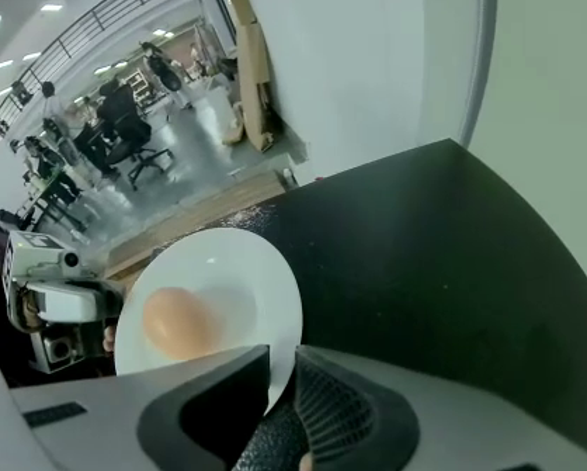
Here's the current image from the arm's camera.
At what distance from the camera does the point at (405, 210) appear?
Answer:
Approx. 0.152 meters
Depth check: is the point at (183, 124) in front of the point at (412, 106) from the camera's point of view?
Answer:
No
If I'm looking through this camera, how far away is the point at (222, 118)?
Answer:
Approx. 1.974 meters
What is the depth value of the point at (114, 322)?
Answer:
Approx. 0.162 meters
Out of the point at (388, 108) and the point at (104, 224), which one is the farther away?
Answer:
The point at (104, 224)
